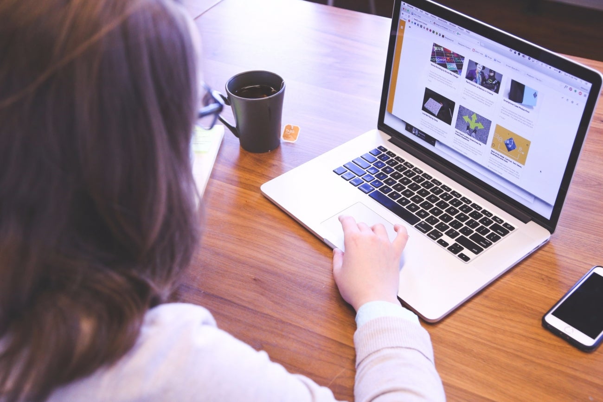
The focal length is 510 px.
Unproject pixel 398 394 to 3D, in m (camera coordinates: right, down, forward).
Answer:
(0.11, 0.23, 0.60)

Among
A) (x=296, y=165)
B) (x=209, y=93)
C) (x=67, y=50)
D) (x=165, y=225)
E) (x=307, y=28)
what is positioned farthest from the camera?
(x=307, y=28)

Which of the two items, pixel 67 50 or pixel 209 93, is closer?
pixel 67 50

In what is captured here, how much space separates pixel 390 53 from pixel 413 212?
30 cm

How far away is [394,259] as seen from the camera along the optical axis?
30.0 inches

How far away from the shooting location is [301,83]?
120 cm

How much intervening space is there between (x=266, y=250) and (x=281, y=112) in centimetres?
32

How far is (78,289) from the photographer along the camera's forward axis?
0.47 m

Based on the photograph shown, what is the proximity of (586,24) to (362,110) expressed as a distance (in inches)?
93.2

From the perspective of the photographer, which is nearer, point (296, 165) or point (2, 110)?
point (2, 110)

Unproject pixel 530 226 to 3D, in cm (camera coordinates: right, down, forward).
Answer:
(37, 4, 83)

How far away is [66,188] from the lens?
45cm

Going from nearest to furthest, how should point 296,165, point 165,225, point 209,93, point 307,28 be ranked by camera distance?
point 165,225 < point 209,93 < point 296,165 < point 307,28

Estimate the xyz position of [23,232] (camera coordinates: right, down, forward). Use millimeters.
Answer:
(-245, 27, 449)

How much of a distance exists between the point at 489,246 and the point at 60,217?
620mm

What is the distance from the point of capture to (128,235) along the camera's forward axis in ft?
1.64

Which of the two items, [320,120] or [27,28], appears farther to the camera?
[320,120]

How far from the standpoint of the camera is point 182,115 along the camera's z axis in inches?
19.6

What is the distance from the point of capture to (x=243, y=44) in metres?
1.33

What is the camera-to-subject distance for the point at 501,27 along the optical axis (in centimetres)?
281

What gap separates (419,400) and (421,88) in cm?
54

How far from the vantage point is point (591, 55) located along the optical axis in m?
2.62

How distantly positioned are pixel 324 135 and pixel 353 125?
71mm
